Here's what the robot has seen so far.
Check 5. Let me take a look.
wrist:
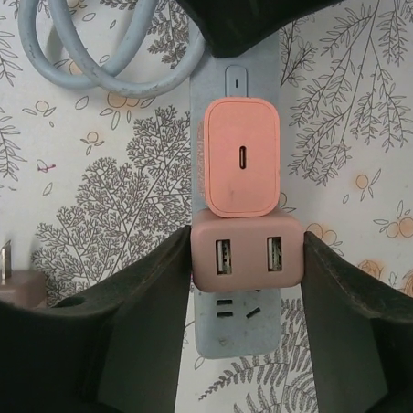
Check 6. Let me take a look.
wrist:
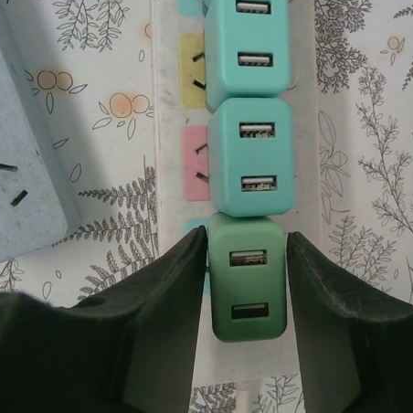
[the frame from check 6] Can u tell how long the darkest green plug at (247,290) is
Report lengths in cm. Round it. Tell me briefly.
Looks like 4 cm.
